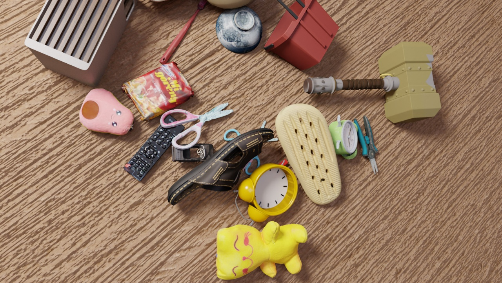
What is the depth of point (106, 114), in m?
0.718
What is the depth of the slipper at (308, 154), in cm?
83.3
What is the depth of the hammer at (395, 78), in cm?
88.2
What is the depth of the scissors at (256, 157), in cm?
83.5
